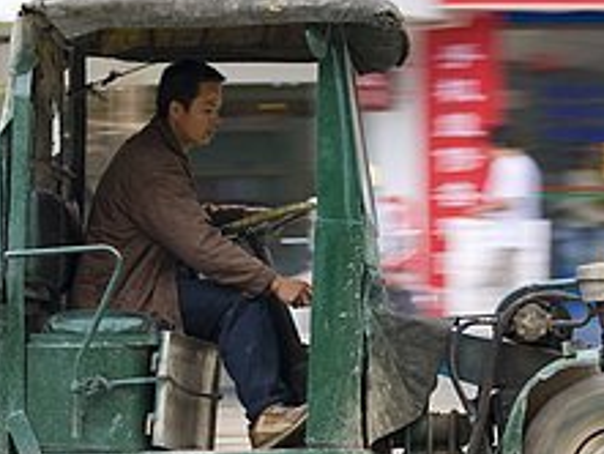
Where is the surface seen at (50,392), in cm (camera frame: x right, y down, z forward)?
(-84, 56, 1547)

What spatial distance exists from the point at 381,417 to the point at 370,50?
133cm

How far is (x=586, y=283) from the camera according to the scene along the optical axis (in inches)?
620

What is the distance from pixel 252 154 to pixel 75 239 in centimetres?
1113

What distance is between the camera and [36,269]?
1571 cm

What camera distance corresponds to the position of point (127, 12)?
50.2ft

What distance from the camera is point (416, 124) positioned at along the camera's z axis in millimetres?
33490

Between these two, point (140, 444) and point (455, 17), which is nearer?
point (140, 444)

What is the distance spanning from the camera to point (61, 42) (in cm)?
1650

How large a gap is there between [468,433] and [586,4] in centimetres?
1651

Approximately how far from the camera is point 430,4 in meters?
32.9

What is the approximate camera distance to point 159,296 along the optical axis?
1595cm

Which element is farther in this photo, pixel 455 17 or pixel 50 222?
pixel 455 17

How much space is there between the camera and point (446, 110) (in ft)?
109

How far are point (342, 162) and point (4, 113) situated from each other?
1.16m

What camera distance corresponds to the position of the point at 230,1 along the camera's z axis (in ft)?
50.1

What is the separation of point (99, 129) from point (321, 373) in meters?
2.39

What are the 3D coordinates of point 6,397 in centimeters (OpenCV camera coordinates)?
(-99, 57, 1548)

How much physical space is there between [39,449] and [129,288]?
30.2 inches

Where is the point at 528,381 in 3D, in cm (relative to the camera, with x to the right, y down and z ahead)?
(77, 53, 1580)

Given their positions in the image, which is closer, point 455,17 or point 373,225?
point 373,225
